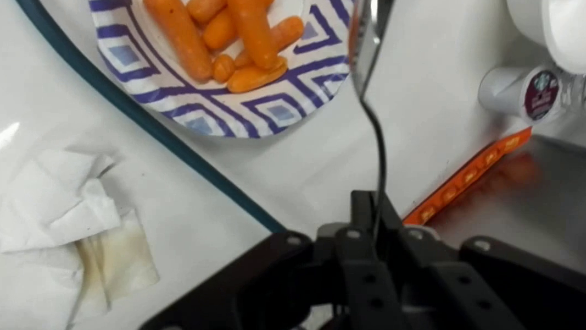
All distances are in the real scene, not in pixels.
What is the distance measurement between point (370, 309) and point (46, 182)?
18.0 centimetres

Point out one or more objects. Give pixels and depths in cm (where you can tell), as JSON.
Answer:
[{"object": "purple-patterned dish", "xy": [279, 111], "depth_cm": 23.3}, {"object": "silver spoon", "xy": [367, 54]}, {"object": "teal hose", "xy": [134, 110], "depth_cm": 20.9}, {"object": "coffee pod", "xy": [520, 93], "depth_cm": 32.4}]

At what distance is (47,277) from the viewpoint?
223mm

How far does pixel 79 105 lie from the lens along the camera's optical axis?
8.39 inches

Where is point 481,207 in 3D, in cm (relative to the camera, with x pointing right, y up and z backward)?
(16.7, -3.8, -35.7)

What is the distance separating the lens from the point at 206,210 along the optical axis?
0.269 m

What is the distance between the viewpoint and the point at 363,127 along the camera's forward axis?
1.012 feet

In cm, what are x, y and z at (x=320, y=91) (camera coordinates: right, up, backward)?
(1.6, 4.3, -23.8)

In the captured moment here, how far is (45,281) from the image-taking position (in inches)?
8.81

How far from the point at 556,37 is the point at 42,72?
38.3cm

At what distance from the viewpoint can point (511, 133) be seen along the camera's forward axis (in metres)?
0.398

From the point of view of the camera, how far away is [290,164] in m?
0.288

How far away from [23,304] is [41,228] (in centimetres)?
6.0

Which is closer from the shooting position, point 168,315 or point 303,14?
point 168,315

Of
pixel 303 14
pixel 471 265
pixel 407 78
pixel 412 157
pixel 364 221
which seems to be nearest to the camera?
pixel 471 265

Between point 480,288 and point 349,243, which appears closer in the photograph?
point 480,288

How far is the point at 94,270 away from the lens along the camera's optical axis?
0.242 m

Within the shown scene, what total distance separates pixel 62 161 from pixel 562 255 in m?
0.332
